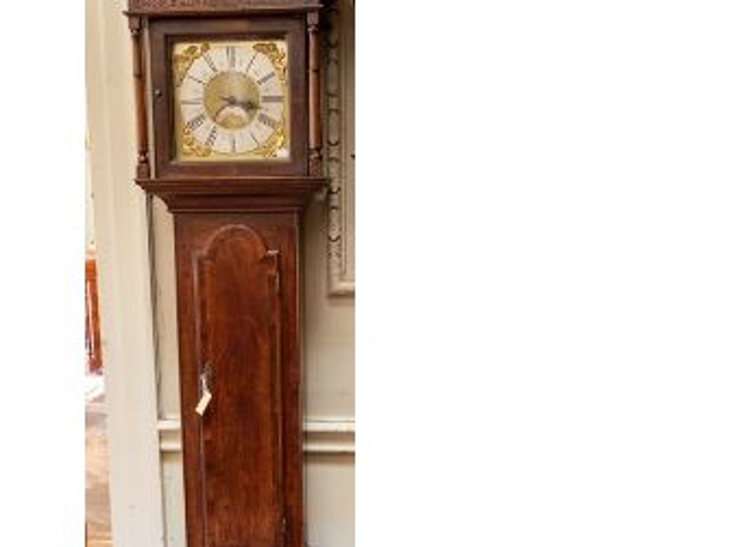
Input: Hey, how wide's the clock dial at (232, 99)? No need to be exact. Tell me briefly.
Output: The physical width of the clock dial at (232, 99) comes out to 0.3 meters.
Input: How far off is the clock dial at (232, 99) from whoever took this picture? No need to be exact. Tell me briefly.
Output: Relative to the camera, the clock dial at (232, 99) sits at a depth of 3.2 meters.
